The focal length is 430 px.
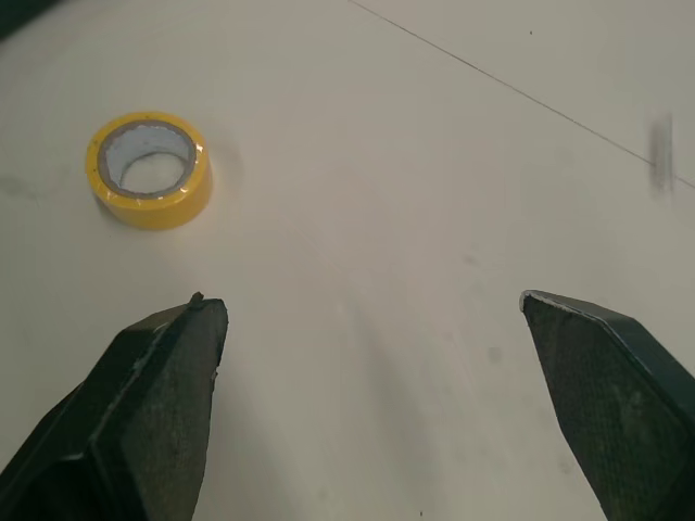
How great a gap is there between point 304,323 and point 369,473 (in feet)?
0.188

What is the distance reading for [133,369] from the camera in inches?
2.46

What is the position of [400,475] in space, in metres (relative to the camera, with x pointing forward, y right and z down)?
(0.147, 0.018, 0.075)

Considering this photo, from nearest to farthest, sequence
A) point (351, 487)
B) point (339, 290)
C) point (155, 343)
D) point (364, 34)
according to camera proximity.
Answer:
point (155, 343), point (351, 487), point (339, 290), point (364, 34)

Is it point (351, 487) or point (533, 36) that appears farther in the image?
point (533, 36)

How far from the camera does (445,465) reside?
0.150 meters

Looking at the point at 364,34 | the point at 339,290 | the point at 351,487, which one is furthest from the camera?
the point at 364,34

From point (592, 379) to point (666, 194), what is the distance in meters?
0.196

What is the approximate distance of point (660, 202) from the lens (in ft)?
0.705

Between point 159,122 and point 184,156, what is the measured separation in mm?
16

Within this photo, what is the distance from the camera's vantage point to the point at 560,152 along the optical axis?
218mm

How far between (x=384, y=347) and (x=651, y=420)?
0.109 metres

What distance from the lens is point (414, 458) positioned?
15.0 cm

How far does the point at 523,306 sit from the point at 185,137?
0.146 metres

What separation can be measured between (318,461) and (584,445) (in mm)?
93

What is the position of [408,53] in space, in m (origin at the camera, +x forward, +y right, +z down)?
(0.229, 0.033, -0.111)

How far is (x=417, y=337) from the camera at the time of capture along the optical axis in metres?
0.168

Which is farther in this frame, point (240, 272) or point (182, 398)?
point (240, 272)

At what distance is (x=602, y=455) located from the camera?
0.233 ft

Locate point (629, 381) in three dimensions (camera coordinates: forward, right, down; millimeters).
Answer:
(64, 43, 19)

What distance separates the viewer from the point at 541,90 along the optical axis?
233 mm

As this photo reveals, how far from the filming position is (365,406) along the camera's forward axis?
0.155 m

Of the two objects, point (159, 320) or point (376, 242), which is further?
point (376, 242)
